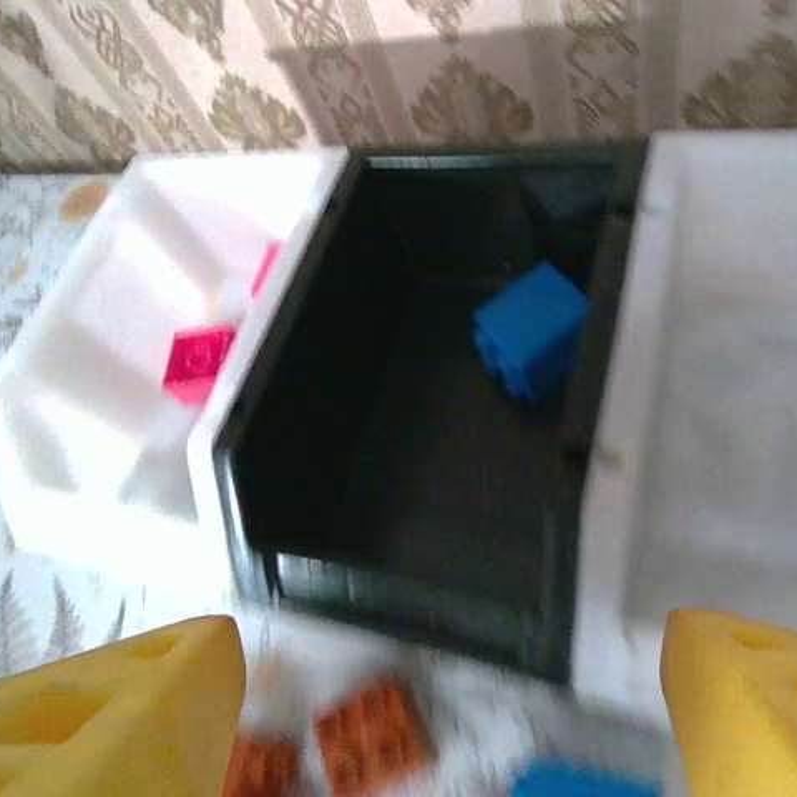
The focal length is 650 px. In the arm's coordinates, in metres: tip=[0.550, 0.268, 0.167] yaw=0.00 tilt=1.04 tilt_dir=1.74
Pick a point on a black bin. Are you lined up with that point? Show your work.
Black bin: pixel (391, 465)
Where the gripper would land if it went straight down: (575, 739)
Offset right in the picture ≈ -0.064 m
Offset up in the picture ≈ 0.107 m
Picture right, in the arm's axes = (cos(yaw), sin(yaw)) = (cos(0.00), sin(0.00)) = (1.000, 0.000)
Picture up, in the arm's axes = (-sin(yaw), cos(yaw)) = (0.000, 1.000)
Move = offset right * picture right + offset up * picture up = -0.064 * (1.000, 0.000) + 0.107 * (0.000, 1.000) = (-0.064, 0.107) m
Goal = tip + move = (0.550, 0.268) + (-0.064, 0.107) = (0.486, 0.375) m
Length of the move = sqrt((-0.064)^2 + 0.107^2) = 0.125 m
Lined up (within 0.02 m)? 0.125 >= 0.02, so no
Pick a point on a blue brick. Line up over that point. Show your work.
Blue brick: pixel (532, 332)
Where the gripper would land if it went straight down: (575, 739)
Offset right in the picture ≈ 0.005 m, ignoring height (the point only appears left of the landing spot because of the viewpoint)
Offset up in the picture ≈ 0.138 m
Picture right, in the arm's axes = (cos(yaw), sin(yaw)) = (cos(0.00), sin(0.00)) = (1.000, 0.000)
Picture up, in the arm's axes = (-sin(yaw), cos(yaw)) = (0.000, 1.000)
Move = offset right * picture right + offset up * picture up = 0.005 * (1.000, 0.000) + 0.138 * (0.000, 1.000) = (0.005, 0.138) m
Goal = tip + move = (0.550, 0.268) + (0.005, 0.138) = (0.555, 0.406) m
Length of the move = sqrt(0.005^2 + 0.138^2) = 0.138 m
Lined up to begin with (within 0.02 m)? 0.138 >= 0.02, so no
